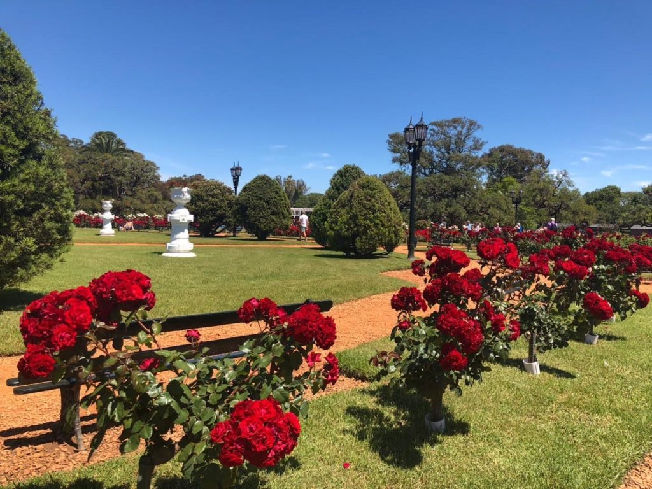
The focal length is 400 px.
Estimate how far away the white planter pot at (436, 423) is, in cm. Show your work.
Edges: (424, 422), (445, 422)
Physical size ~ 16.0 cm
Apparent size = 445 - 424 = 21 px
Distance = focal length * physical size / apparent size = 400 * 16.0 / 21 = 304.8 cm
